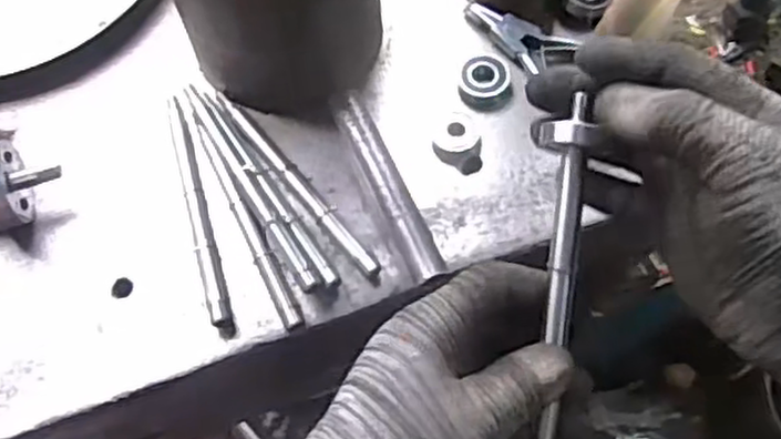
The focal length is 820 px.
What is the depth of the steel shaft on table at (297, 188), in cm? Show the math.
Endpoints: (214, 97), (379, 276)
Real span ~ 15.2 cm
Span in the image = sqrt((379 - 214)**2 + (276 - 97)**2) = 243 px
Depth = focal length * real span / span in the image = 820 * 15.2 / 243 = 51.3 cm
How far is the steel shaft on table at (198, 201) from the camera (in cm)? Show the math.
Endpoints: (173, 95), (226, 336)
Real span ~ 15.3 cm
Span in the image = sqrt((226 - 173)**2 + (336 - 95)**2) = 247 px
Depth = focal length * real span / span in the image = 820 * 15.3 / 247 = 50.8 cm
